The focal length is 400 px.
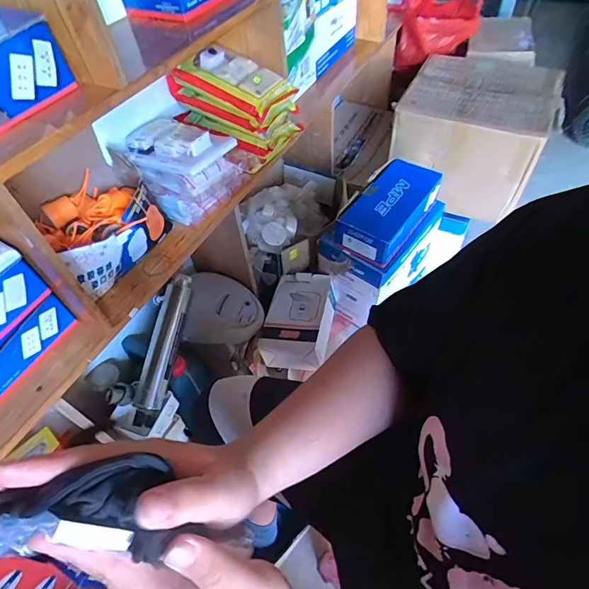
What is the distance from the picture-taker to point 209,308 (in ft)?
3.17

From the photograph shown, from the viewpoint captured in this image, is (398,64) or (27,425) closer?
(27,425)

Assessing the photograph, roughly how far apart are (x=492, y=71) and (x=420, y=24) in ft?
1.05

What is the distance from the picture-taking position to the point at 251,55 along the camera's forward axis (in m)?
0.88

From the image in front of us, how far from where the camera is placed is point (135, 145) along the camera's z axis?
0.77 metres

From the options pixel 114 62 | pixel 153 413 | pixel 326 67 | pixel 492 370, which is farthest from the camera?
pixel 326 67

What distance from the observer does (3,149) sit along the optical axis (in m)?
0.47

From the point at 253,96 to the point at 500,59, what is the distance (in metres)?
1.01

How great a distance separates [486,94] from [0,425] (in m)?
1.39

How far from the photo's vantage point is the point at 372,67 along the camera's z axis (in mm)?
1368

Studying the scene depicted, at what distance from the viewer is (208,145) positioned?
2.493ft

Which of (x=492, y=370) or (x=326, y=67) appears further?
(x=326, y=67)

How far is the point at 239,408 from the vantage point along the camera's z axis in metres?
0.61

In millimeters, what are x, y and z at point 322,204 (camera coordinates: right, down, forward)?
(92, -298, 1327)

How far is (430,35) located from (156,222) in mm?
1222

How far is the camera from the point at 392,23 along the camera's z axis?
1.48 m

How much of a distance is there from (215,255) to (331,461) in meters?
0.72

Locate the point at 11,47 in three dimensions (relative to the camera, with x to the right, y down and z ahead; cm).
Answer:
(-31.1, -27.2, 44.3)

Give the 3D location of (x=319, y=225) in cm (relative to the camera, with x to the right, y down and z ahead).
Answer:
(7.7, -21.1, 123.0)

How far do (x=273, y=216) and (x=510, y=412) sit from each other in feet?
2.59

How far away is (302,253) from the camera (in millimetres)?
1067

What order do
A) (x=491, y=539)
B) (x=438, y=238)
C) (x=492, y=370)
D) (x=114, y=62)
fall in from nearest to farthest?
(x=491, y=539)
(x=492, y=370)
(x=114, y=62)
(x=438, y=238)
